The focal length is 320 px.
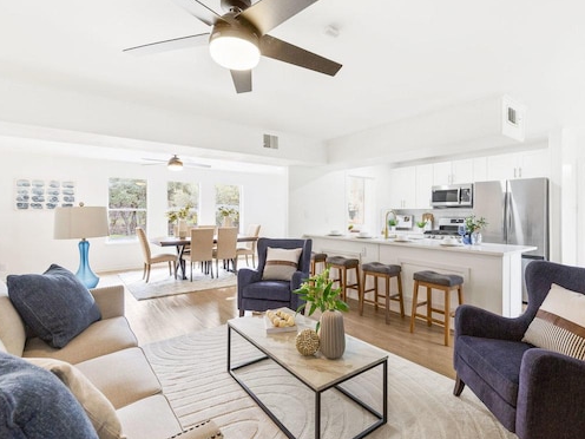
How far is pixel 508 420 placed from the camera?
1524 millimetres

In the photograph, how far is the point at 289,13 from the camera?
1477mm

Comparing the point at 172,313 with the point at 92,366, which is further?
the point at 172,313

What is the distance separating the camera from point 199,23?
204 cm

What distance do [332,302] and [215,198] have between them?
21.5 ft

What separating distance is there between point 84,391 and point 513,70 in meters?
3.35

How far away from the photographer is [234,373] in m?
2.51

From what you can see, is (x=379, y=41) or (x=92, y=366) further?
(x=379, y=41)

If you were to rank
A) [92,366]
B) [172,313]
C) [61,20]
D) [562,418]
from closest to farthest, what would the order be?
[562,418]
[92,366]
[61,20]
[172,313]

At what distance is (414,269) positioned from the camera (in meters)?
3.76

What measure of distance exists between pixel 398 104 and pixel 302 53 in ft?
6.40

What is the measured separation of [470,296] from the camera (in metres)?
3.26

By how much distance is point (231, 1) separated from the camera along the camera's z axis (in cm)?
175

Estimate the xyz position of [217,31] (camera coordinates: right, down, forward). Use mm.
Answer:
(-369, -948, 1605)

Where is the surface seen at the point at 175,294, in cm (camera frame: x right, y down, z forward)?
(-173, 111, 495)

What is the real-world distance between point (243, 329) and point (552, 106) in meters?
3.79

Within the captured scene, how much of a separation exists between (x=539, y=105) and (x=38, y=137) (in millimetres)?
5304

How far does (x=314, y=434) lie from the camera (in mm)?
1828

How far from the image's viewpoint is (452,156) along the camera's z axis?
5436mm

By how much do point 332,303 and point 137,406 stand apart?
1051mm

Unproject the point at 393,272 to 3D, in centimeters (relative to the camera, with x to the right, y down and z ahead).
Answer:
(117, 60, 359)

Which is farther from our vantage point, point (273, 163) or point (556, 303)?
point (273, 163)

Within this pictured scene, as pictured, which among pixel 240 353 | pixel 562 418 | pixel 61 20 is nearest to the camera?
pixel 562 418
